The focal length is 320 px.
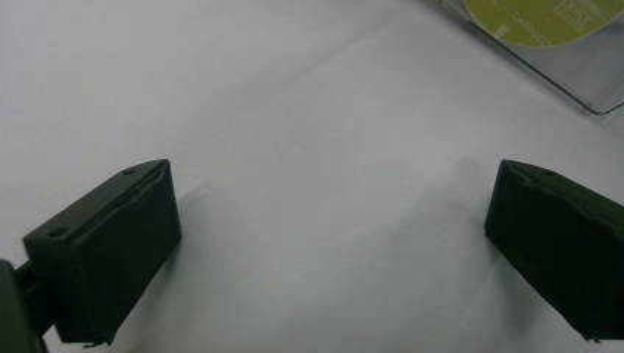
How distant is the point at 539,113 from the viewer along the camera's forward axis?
11.4cm

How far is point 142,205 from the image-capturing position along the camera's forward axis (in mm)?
70

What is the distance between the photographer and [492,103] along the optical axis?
11.6 centimetres

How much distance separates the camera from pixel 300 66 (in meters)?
0.122

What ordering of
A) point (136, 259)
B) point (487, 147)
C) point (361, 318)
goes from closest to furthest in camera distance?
point (136, 259), point (361, 318), point (487, 147)

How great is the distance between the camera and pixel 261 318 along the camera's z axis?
8.8 cm

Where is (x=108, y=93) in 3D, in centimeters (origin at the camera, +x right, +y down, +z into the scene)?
(-7.5, -3.1, 11.7)

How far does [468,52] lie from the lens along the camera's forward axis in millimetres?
125

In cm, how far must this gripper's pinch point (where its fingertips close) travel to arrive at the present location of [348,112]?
2.5

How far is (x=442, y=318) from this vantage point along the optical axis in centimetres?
8.8

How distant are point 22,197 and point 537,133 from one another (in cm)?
17.3

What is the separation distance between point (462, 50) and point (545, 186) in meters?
0.077

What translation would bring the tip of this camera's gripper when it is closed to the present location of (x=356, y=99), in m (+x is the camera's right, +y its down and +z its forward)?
(0.006, -0.030, 0.005)

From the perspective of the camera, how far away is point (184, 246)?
0.313 feet

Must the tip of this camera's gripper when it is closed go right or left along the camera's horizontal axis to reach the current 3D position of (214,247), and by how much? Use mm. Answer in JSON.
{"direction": "left", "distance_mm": 39}

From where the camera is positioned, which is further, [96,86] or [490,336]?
[96,86]

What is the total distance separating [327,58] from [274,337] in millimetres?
98

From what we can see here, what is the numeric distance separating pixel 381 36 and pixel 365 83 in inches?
0.98

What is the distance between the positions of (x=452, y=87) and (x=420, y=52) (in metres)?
0.020

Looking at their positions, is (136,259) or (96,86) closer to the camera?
(136,259)

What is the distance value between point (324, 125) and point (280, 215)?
35 mm

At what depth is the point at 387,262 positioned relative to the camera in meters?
0.094

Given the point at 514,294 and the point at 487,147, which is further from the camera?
the point at 487,147

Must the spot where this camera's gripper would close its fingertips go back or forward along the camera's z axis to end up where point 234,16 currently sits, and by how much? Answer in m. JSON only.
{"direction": "forward", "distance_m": 0.020}

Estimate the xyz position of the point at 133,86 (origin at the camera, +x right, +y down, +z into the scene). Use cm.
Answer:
(-6.7, -3.4, 11.8)

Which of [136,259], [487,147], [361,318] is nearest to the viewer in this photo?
[136,259]

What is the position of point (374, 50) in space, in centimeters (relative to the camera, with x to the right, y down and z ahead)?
(2.4, -5.0, 12.5)
